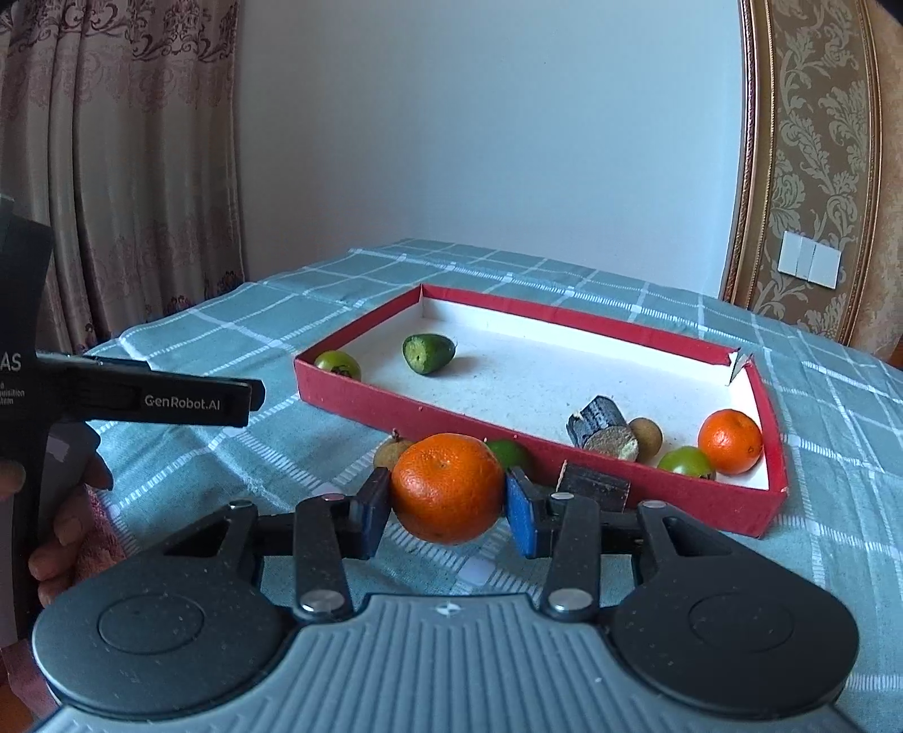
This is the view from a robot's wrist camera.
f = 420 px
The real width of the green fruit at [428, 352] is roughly 39 millimetres.
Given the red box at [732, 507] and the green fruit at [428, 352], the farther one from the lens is the green fruit.
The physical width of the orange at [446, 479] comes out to 33 millimetres.
